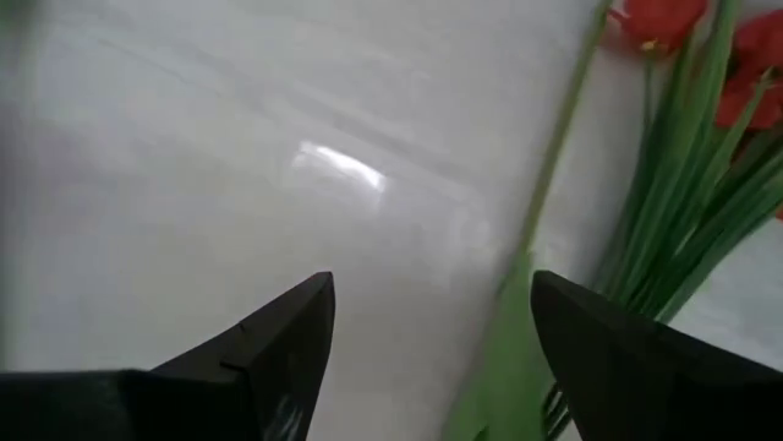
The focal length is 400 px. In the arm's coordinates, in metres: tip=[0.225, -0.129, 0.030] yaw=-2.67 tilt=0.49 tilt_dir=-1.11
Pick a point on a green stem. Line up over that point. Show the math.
Green stem: pixel (537, 205)
Where the gripper would land: (426, 285)
Gap right in the picture: about 0.040 m
Gap up in the picture: about 0.029 m
Picture right, in the arm's axes = (cos(yaw), sin(yaw)) = (cos(-2.67), sin(-2.67)) = (-0.891, -0.454)
Picture up, in the arm's axes = (-sin(yaw), cos(yaw)) = (0.454, -0.891)
Move = gap right * picture right + gap up * picture up = 0.040 * (-0.891, -0.454) + 0.029 * (0.454, -0.891) = (-0.022, -0.044) m
Goal = tip + move = (0.225, -0.129) + (-0.022, -0.044) = (0.203, -0.173) m
Distance to move = sqrt((-0.022)^2 + (-0.044)^2) = 0.049 m
Lined up to begin with (within 0.02 m)? 0.049 >= 0.02, so no
